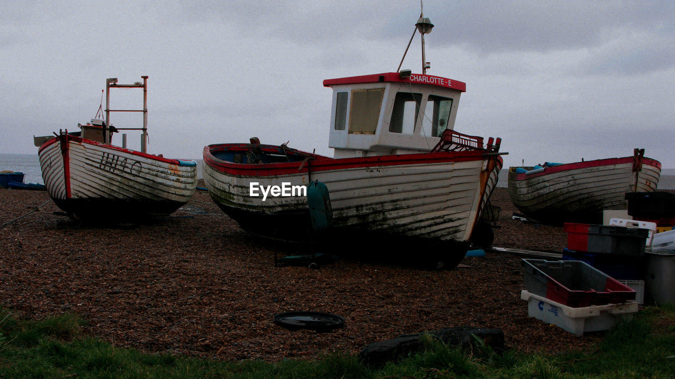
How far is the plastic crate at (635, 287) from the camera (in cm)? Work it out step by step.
Edge pixels: (618, 280), (643, 280)
Real size ≈ 27.6 cm
Apparent size = 643 − 618 = 25 px
Focal length ≈ 530 px
Distance from the camera = focal length × real size / apparent size = 530 × 27.6 / 25 = 585.1 cm
